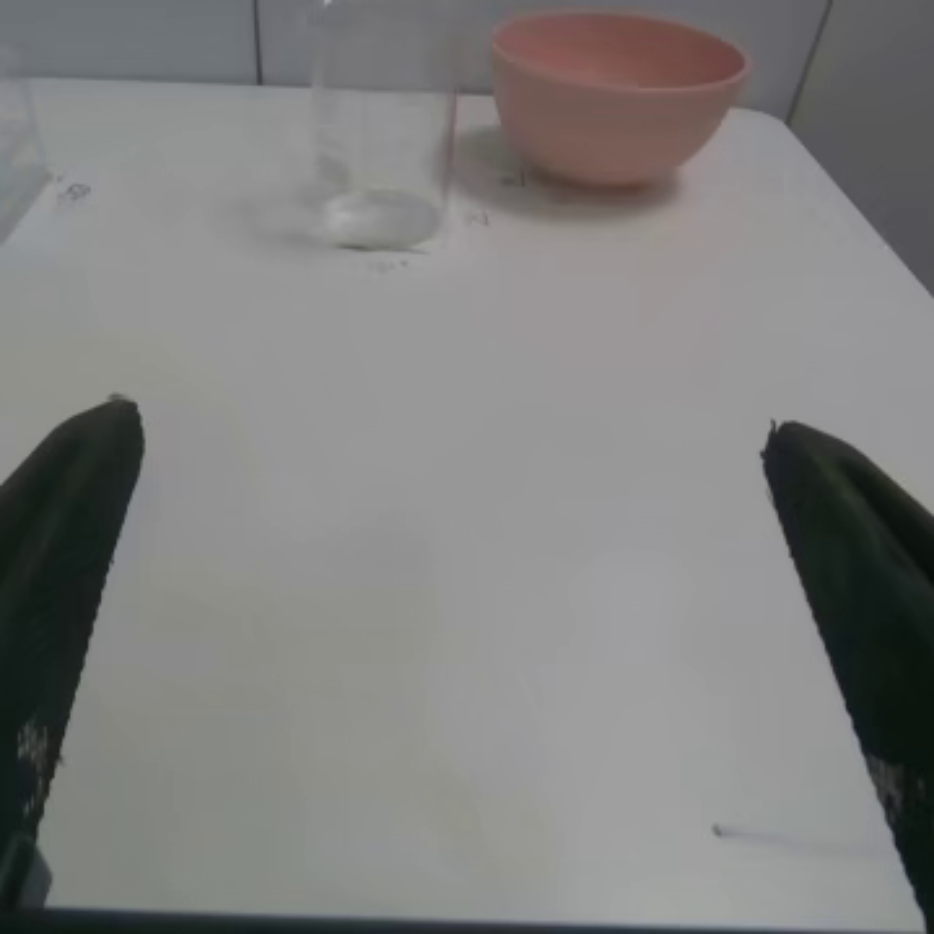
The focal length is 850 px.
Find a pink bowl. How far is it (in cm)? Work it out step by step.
Location: (600, 125)
Opposite edges: (496, 99), (732, 99)
Size in pixels = 732 − 496 = 236 px
Real size ≈ 12.6 cm
Distance = focal length × real size ÷ size in pixels = 850 × 12.6 ÷ 236 = 45.4 cm
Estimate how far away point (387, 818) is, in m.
0.222
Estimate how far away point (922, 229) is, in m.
0.688
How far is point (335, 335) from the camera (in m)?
0.386
